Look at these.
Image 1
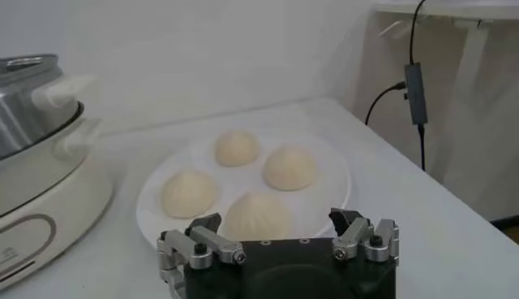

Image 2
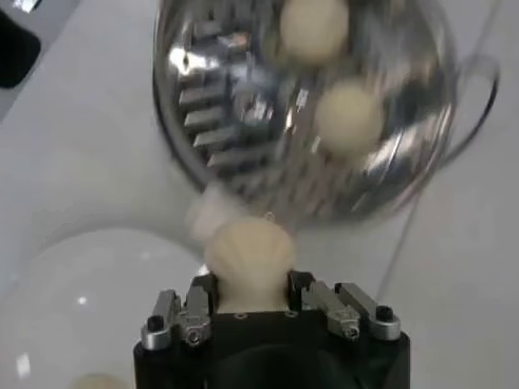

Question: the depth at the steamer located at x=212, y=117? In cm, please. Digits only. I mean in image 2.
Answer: 36

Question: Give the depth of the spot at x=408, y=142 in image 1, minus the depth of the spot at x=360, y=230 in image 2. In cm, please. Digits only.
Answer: 20

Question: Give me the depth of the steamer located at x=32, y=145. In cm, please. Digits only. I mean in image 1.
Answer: 29

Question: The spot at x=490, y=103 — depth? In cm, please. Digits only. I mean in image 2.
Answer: 65

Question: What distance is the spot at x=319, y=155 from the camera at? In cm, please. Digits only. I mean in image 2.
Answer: 38

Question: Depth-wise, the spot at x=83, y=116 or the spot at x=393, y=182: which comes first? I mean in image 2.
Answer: spot at x=393, y=182

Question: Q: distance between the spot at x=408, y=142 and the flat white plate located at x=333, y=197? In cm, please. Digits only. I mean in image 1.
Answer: 52

